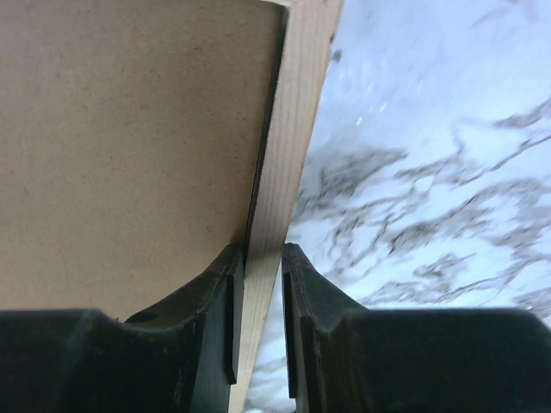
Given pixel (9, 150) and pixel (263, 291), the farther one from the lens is pixel (263, 291).
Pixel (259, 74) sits 11.5 cm from the camera.
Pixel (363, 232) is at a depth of 17.1 cm.
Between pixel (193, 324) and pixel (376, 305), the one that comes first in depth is pixel (193, 324).
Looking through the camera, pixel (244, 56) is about 11.1 cm away.
